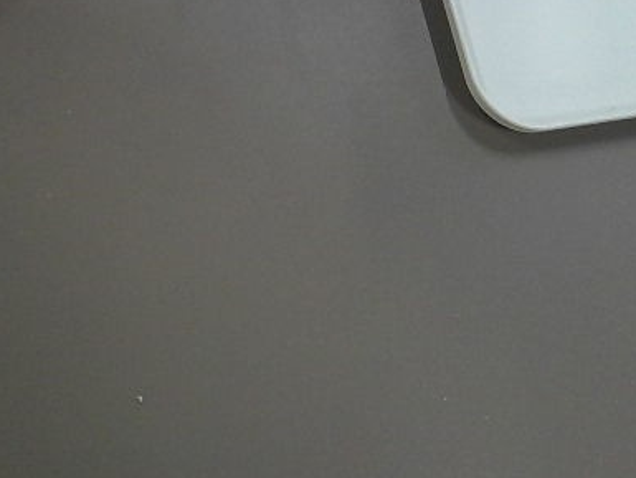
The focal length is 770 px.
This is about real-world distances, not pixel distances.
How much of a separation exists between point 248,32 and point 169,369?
167mm

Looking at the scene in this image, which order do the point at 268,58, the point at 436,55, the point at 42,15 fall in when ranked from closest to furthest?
1. the point at 42,15
2. the point at 268,58
3. the point at 436,55

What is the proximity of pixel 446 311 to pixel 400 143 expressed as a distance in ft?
0.281

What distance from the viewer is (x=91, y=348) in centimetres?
31.8

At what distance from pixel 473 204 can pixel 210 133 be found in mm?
137

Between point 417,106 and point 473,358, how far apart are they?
0.417 feet

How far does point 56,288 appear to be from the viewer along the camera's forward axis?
31.8 centimetres

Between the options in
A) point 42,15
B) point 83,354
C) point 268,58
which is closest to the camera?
point 83,354

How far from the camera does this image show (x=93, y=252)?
0.326m

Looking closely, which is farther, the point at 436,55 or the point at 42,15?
the point at 436,55

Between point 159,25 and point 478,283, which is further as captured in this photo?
point 478,283

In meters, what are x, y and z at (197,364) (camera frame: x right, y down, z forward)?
(-0.052, 0.054, 0.331)

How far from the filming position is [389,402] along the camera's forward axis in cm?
35.6

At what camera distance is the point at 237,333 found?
340 millimetres

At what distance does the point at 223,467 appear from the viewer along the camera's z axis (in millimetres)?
326

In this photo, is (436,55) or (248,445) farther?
(436,55)

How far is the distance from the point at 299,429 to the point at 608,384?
16.1cm

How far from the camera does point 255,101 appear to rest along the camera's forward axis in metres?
0.366

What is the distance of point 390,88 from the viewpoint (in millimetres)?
392

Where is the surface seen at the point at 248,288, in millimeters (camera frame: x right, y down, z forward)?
(-31, 22, 346)

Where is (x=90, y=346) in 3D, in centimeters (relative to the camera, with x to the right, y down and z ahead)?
(-9.6, 4.5, 31.8)

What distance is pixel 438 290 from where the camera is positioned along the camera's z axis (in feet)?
1.236

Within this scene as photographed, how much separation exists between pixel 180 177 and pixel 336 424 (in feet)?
0.427
